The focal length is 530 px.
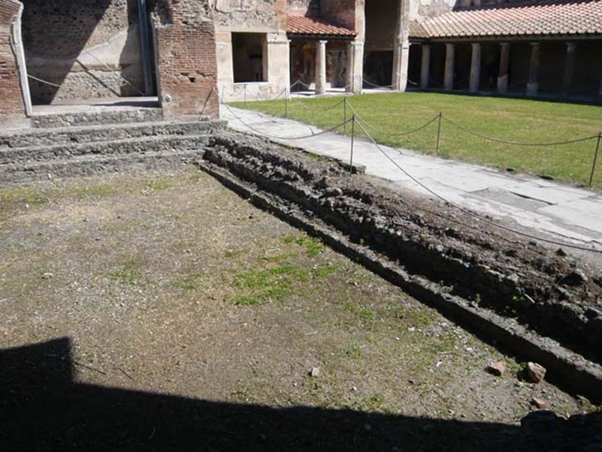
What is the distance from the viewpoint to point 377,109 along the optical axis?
17781mm

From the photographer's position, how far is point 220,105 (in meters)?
19.0

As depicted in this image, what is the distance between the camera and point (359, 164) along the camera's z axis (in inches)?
350

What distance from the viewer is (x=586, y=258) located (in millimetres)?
4961

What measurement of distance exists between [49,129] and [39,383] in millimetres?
8381

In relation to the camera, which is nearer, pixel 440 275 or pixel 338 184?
pixel 440 275

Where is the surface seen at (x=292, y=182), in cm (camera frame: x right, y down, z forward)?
(-13, -66, 812)

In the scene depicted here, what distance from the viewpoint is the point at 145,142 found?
438 inches

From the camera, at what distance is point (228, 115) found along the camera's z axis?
16.1m

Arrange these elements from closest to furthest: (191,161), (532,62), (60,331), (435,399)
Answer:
(435,399), (60,331), (191,161), (532,62)

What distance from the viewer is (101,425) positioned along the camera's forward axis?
3416mm

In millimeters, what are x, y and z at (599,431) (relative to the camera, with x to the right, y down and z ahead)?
(1382, 950, 2447)

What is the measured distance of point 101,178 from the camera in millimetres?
10328

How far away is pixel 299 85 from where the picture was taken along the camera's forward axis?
2639 cm

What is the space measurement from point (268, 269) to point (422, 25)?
81.8ft

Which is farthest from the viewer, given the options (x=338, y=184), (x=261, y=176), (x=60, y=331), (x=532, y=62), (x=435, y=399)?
(x=532, y=62)

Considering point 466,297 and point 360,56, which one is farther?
point 360,56

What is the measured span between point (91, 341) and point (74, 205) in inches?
182

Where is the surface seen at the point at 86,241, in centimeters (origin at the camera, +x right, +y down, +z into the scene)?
(-276, 20, 682)

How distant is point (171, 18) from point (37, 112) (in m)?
3.73

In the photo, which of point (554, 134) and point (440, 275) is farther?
point (554, 134)

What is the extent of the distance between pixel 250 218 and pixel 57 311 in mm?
3288

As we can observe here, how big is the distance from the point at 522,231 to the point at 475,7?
2638 centimetres
